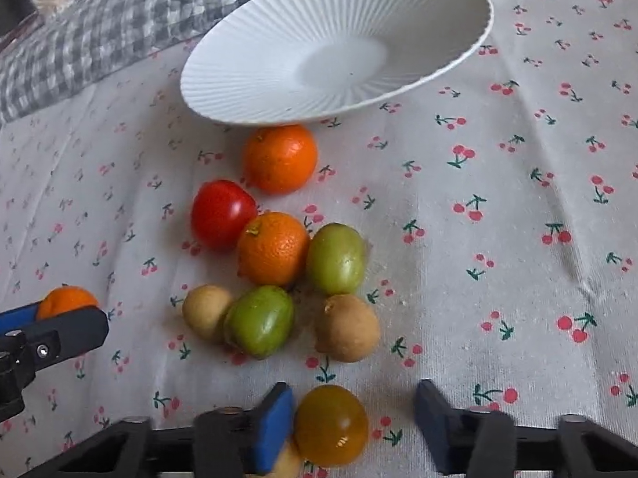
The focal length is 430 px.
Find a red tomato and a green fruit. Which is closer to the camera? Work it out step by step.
Red tomato: pixel (220, 212), depth ≈ 21.4 cm
Green fruit: pixel (336, 254), depth ≈ 18.7 cm
Comparison: 18.7 < 21.4
Closer: green fruit
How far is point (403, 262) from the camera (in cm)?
19.9
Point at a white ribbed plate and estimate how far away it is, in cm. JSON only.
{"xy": [340, 39], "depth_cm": 29.6}
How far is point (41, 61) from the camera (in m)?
0.379
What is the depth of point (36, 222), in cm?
30.3
